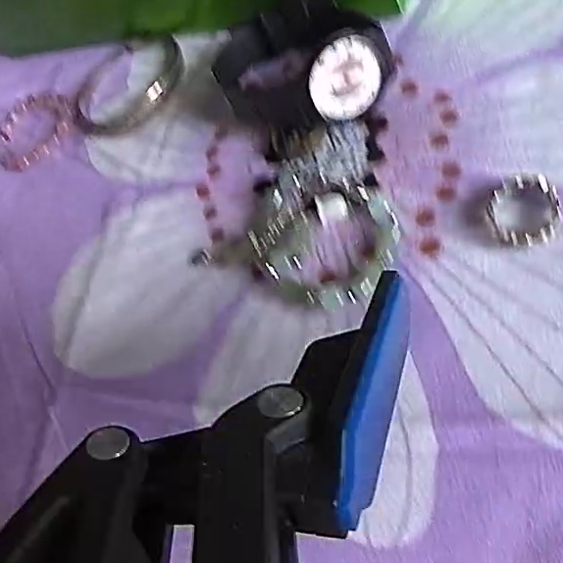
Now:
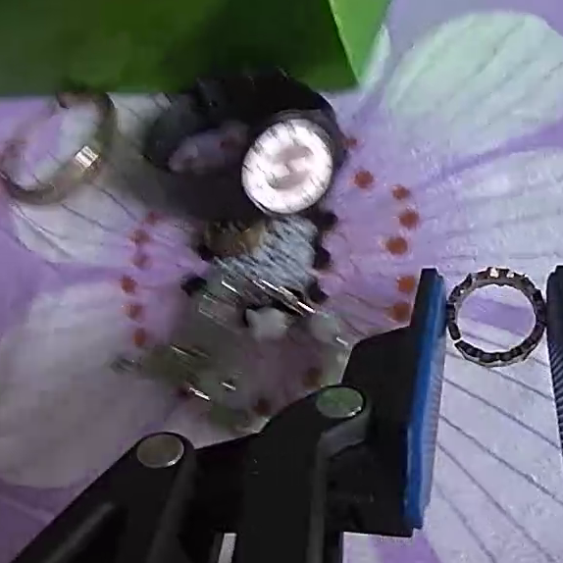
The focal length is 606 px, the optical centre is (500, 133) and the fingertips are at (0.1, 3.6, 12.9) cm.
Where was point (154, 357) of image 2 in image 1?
[230, 247]
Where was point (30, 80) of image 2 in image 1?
[94, 31]
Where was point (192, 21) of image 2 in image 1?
out of view
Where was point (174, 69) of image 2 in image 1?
[233, 7]
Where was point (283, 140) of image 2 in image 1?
[341, 55]
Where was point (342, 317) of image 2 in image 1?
[396, 200]
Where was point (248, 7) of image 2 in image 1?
out of view
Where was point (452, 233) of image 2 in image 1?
[486, 127]
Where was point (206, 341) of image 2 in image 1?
[277, 229]
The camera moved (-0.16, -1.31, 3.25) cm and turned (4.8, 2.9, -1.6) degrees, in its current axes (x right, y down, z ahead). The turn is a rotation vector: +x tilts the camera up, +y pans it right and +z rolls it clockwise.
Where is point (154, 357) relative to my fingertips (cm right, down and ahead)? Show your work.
In image 1: (230, 247)
Lens distortion: too large to triangulate
Estimated depth ≈ 14.4 cm
Right of the camera ≈ -9.9 cm
Down from the camera ≈ 6.4 cm
From the fingertips = (right, down, depth) − fingertips = (-9.9, 6.4, 14.4) − (0.1, 3.6, 12.9) = (-10.0, 2.8, 1.5) cm
Is that point where the fingertips would close? no
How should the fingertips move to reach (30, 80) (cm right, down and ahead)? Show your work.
In image 1: (94, 31)
Lens distortion: too large to triangulate
Estimated depth ≈ 21.8 cm
Right of the camera ≈ -21.9 cm
Down from the camera ≈ -2.4 cm
From the fingertips = (right, down, depth) − fingertips = (-21.9, -2.4, 21.8) − (0.1, 3.6, 12.9) = (-22.0, -6.0, 8.9) cm
Is that point where the fingertips would close? no
